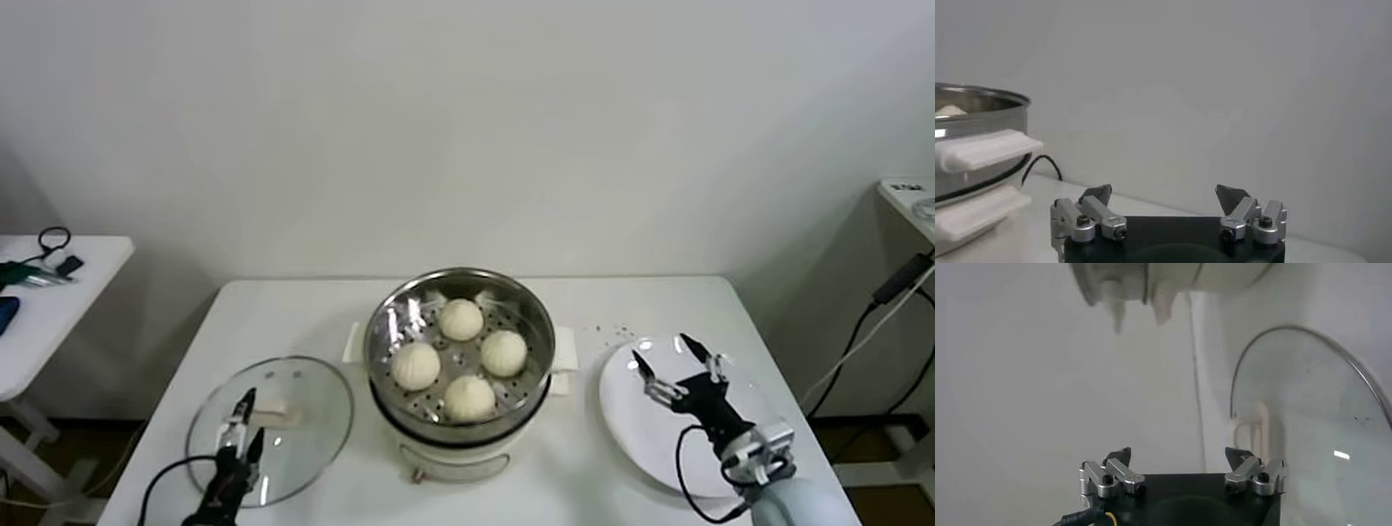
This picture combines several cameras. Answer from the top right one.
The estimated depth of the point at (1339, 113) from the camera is 46.1 centimeters.
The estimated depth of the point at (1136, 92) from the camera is 55.7 centimeters.
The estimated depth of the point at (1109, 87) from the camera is 57.5 centimeters.
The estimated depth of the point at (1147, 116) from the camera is 55.7 centimeters.
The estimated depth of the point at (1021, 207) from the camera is 27.4 centimeters.
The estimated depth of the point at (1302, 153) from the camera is 48.8 centimeters.
